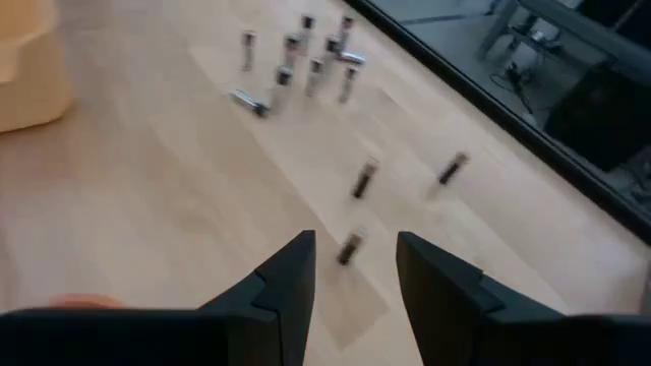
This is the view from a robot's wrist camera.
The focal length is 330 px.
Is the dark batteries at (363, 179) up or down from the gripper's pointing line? Down.
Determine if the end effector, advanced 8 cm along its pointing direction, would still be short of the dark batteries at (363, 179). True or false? True.
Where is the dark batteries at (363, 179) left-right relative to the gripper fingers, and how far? 1.9 cm right.
